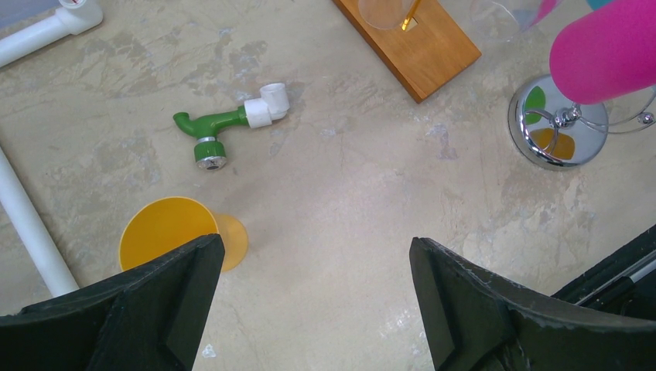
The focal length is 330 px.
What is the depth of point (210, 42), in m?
0.475
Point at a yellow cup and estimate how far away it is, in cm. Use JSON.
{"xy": [174, 220], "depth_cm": 31.4}
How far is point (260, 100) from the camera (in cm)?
43.0
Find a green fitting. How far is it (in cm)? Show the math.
Location: (203, 127)
Opposite edges: (210, 115), (216, 168)
Apparent size = √((216 − 210)² + (168 − 115)²) = 53 px
Real size ≈ 7.0 cm
Depth = focal length × real size / apparent size = 330 × 7.0 / 53 = 43.6 cm
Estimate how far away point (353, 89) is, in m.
0.483
